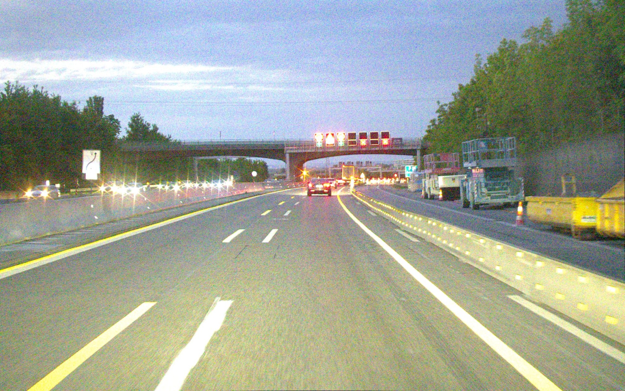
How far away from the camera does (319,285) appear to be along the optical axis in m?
15.3

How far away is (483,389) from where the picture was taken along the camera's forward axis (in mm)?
7958

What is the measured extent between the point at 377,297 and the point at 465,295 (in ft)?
3.80

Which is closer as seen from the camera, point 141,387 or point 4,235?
point 141,387

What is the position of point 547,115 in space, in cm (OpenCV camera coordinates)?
(1242, -396, 5836)

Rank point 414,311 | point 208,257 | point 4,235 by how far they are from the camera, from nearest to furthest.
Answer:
point 414,311, point 208,257, point 4,235

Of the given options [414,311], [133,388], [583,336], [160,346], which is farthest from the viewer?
[414,311]

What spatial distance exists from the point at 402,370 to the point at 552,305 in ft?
15.8

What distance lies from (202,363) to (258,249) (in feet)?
43.6

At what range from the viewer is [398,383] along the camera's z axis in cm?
818

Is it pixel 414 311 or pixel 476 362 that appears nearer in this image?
pixel 476 362

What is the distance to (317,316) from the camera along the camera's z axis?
11929 millimetres

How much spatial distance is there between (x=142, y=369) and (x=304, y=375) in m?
1.25

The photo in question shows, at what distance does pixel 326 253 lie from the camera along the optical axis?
2137 centimetres

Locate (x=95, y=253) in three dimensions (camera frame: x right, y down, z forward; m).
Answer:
(-4.02, 1.16, 20.82)

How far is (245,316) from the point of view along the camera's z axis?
11864 mm

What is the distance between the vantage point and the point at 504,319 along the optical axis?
38.5 feet

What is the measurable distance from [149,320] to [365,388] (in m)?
4.30

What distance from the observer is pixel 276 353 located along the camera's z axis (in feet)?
31.2

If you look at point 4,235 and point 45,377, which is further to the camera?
point 4,235

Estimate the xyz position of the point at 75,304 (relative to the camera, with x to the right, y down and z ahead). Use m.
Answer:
(-2.71, 1.29, 12.87)

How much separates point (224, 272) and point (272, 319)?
5.47 metres

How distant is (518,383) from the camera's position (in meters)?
8.15
